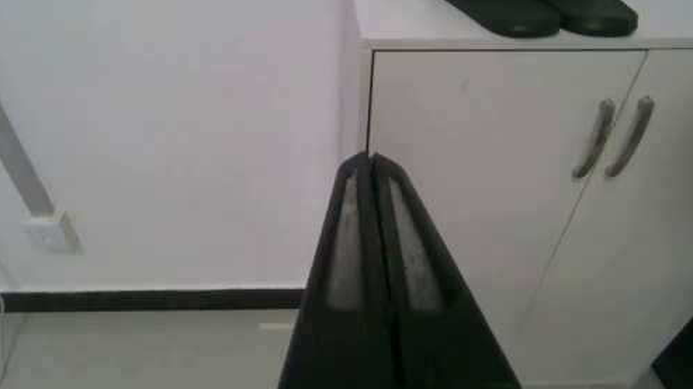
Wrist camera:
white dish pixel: Not in frame
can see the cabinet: Yes
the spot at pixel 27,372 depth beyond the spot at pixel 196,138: 6.7 in
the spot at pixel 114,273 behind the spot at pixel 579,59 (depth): 23.3 in
